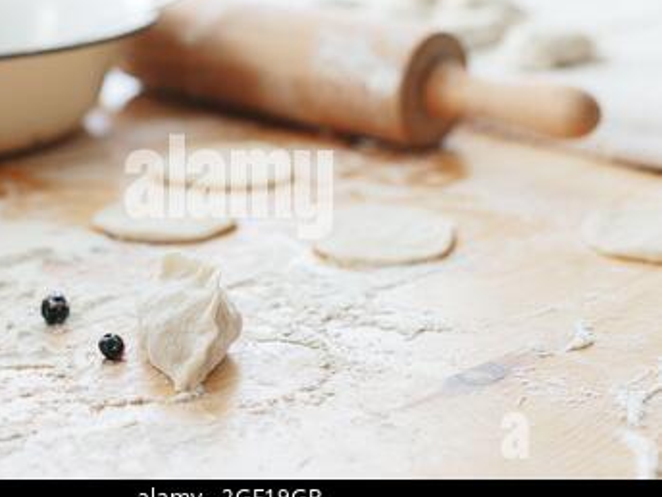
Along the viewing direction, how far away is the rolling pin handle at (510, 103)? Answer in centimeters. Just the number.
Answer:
88.2
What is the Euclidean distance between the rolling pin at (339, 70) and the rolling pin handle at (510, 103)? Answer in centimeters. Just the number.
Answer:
10.5
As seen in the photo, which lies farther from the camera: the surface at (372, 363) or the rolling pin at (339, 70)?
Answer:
rolling pin at (339, 70)
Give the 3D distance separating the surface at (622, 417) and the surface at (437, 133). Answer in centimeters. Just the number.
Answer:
29.5
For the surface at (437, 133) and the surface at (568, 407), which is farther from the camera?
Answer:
surface at (437, 133)
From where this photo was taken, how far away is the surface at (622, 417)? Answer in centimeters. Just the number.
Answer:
67.1
